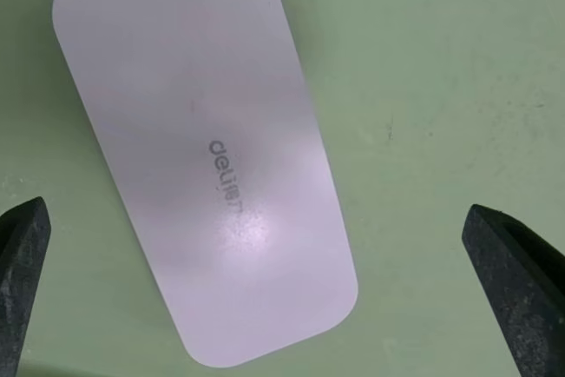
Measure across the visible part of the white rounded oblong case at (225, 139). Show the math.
True size ~ 6.1 cm
Opposite edges: (114, 181), (312, 107)
Size in pixels = sqrt((312 - 114)**2 + (181 - 107)**2) = 211 px
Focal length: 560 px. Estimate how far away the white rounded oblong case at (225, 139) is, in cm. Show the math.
Distance from the camera = focal length * true size / size in pixels = 560 * 6.1 / 211 = 16.2 cm
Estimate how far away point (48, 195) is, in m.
0.186
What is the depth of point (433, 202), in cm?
20.9
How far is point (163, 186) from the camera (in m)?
0.160
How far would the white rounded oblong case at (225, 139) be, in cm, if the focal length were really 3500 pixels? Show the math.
Distance from the camera = focal length * true size / size in pixels = 3500 * 6.1 / 211 = 101.2 cm
